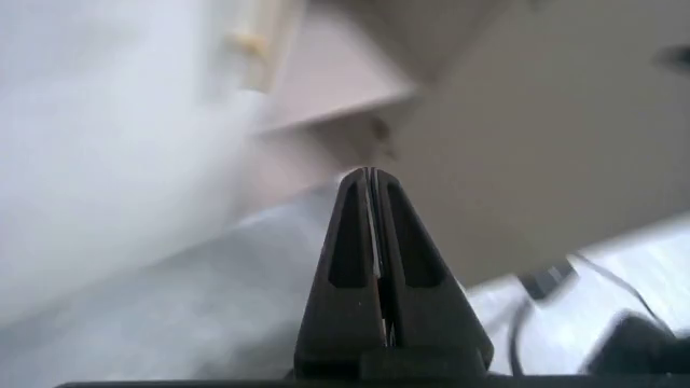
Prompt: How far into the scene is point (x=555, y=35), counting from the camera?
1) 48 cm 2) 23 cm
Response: 1) 48 cm

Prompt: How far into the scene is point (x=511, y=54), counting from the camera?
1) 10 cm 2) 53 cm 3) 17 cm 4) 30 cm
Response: 2) 53 cm

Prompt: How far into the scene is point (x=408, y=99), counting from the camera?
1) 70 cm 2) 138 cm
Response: 1) 70 cm

